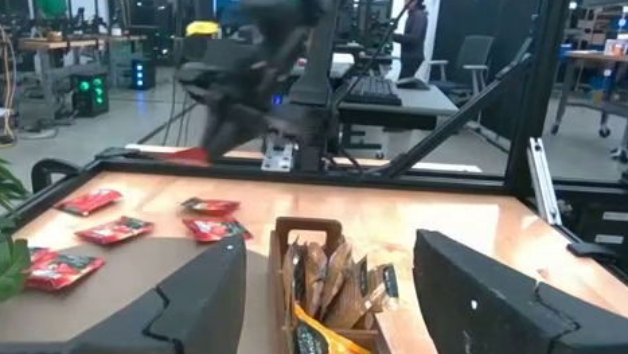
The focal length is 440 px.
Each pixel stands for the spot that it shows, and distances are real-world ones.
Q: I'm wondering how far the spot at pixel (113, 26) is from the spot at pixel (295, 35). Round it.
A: Estimated: 473 cm.
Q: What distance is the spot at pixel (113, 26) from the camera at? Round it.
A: That's 448 cm.
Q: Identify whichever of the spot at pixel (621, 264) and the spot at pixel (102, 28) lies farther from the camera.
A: I'd go with the spot at pixel (102, 28).
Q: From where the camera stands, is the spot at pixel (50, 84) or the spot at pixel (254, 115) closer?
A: the spot at pixel (254, 115)
